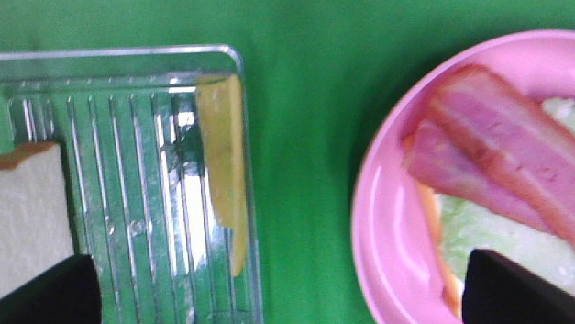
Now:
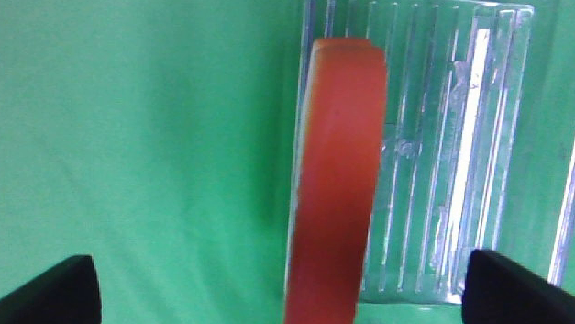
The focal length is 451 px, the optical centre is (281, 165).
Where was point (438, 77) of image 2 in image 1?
[152, 160]
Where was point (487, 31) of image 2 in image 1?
[189, 114]
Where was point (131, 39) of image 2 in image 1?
out of view
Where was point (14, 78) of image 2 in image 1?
out of view
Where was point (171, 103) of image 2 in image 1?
out of view
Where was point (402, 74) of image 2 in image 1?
[115, 162]
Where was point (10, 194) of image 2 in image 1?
out of view
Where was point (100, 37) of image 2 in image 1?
out of view
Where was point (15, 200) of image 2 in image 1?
out of view
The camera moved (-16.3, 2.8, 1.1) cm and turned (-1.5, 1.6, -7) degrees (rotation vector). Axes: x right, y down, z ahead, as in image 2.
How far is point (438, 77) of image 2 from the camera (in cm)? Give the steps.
In image 1: (152, 160)
Lens distortion: small
Corrected for the turn = (152, 160) rotated by (1.5, -1.6, 7) degrees = (140, 132)
Parallax in x = 140 - 438 = -298 px
Pixels from centre = 140 - 281 = -141 px
Depth = (focal length * move right - pixels from centre * move ahead) / parallax = (451 * (-16.3) - (-141) * 1.1) / (-298) = (-7351.3 - (-155.1)) / (-298) = -7196.2 / (-298) = 24.1 cm
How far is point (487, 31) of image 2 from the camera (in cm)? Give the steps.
In image 1: (189, 114)
Lens distortion: small
Corrected for the turn = (189, 114) rotated by (1.5, -1.6, 7) degrees = (183, 90)
Parallax in x = 183 - 487 = -304 px
Pixels from centre = 183 - 281 = -98 px
Depth = (focal length * move right - pixels from centre * move ahead) / parallax = (451 * (-16.3) - (-98) * 1.1) / (-304) = (-7351.3 - (-107.8)) / (-304) = -7243.5 / (-304) = 23.8 cm
